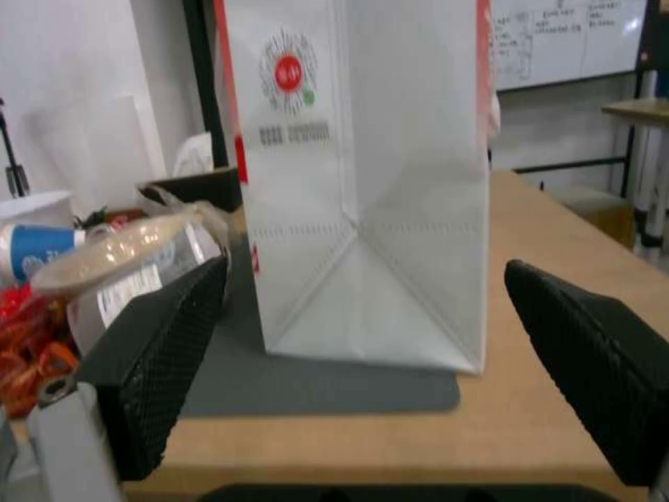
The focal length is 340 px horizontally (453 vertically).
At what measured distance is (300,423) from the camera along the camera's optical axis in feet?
0.809

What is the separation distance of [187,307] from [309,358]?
0.742 feet

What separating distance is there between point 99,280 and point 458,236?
1.159 ft

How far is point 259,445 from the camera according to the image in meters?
0.236

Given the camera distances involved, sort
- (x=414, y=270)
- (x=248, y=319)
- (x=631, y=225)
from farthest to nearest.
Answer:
(x=631, y=225), (x=248, y=319), (x=414, y=270)

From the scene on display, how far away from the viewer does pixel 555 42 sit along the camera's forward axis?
7.328 ft

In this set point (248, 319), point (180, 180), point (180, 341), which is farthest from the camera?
point (180, 180)

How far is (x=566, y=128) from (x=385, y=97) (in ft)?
10.230

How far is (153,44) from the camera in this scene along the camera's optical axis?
2.743 ft

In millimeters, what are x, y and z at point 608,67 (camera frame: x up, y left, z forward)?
(959, -1847, 2260)

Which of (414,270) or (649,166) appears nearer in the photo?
(414,270)

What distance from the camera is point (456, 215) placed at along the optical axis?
236 millimetres

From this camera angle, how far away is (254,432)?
0.246 metres

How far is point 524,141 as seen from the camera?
8.976ft

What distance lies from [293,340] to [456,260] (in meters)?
0.153

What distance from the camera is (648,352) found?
0.242ft

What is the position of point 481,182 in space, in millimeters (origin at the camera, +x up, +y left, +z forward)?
(36, -98, 226)

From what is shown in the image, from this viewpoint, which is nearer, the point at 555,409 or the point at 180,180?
the point at 555,409

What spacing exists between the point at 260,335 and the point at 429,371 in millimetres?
173

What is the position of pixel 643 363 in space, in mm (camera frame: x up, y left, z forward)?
(-17, -66, 71)

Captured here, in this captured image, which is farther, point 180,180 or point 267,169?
point 180,180

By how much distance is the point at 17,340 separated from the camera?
0.353m

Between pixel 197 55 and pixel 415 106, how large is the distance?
2.898ft
